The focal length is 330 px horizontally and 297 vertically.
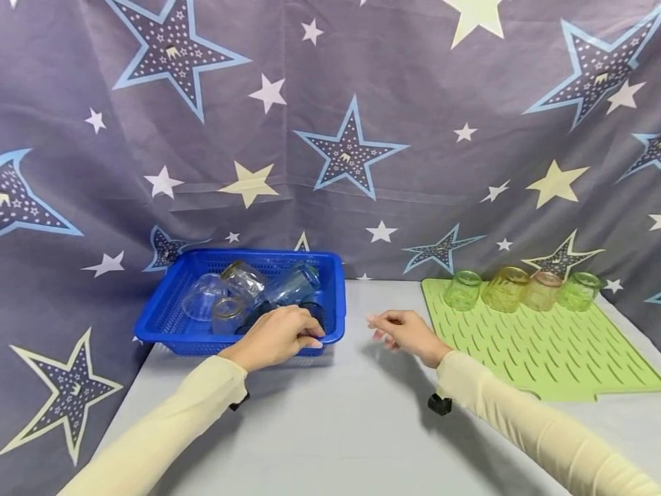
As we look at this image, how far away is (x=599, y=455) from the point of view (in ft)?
1.109

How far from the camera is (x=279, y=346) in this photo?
1.500 ft

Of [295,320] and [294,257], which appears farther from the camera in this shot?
[294,257]

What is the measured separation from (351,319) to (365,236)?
0.662 ft

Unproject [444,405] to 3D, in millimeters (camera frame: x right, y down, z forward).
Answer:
(166, 255, 485)

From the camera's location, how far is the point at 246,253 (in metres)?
0.763

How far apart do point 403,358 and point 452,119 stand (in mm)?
477

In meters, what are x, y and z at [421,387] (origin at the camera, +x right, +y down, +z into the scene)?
(0.163, 0.276, 0.594)

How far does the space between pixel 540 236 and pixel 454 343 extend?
13.12 inches

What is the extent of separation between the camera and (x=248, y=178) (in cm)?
62.8

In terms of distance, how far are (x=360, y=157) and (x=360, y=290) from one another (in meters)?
0.355

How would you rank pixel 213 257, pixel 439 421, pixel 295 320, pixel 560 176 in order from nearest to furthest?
pixel 295 320, pixel 439 421, pixel 560 176, pixel 213 257

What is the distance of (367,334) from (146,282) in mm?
439

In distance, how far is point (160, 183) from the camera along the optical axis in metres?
0.594

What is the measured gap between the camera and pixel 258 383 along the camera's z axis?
590 millimetres

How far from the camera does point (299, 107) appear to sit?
566 millimetres

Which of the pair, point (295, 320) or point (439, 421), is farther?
point (439, 421)

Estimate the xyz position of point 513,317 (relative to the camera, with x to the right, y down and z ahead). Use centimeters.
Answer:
(41.0, 17.2, 74.0)

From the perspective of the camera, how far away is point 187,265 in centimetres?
74.1

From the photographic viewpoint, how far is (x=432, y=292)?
802mm

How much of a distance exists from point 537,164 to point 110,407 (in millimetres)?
881

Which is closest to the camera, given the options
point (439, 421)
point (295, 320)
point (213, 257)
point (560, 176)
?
point (295, 320)
